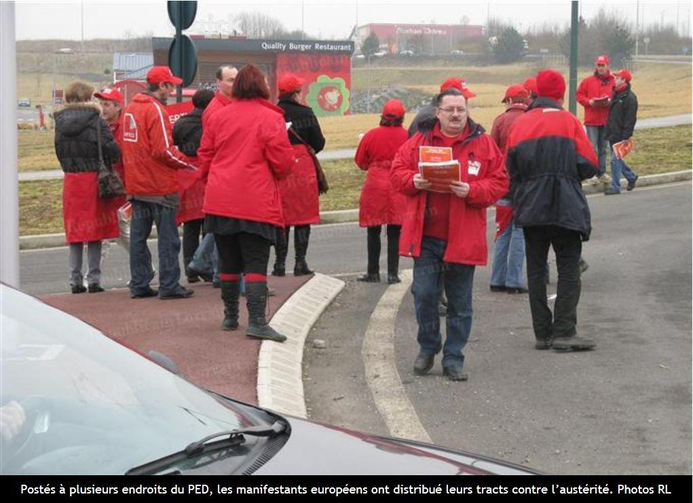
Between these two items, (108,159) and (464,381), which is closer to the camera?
(464,381)

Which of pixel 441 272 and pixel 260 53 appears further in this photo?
pixel 260 53

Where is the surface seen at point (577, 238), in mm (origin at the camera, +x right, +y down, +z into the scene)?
(1739, -94, 8930)

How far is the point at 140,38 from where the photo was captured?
54.0 meters

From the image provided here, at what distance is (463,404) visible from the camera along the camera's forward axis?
7566 millimetres

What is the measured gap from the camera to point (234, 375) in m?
7.69

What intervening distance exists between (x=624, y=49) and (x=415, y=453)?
43524mm

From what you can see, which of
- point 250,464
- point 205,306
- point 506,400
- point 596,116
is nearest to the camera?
point 250,464

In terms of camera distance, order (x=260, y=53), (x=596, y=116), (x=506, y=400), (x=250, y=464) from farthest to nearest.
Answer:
(x=260, y=53) → (x=596, y=116) → (x=506, y=400) → (x=250, y=464)

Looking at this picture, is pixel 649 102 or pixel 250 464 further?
pixel 649 102

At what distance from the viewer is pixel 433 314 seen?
8.27m

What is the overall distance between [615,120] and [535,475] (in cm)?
1511

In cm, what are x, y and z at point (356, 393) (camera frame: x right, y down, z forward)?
(6, 94, 784)

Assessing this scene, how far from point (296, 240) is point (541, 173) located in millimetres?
3508

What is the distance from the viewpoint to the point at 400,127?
11.4 meters

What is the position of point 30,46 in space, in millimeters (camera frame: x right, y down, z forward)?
(-16006, -10390, 60156)

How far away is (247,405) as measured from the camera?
4078 mm

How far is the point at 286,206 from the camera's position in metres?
11.6

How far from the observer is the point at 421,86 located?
48219 mm

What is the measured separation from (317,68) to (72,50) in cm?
1254

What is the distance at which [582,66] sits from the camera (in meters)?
44.5

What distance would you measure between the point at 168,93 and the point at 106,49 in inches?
1960

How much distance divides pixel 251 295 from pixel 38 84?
160 feet
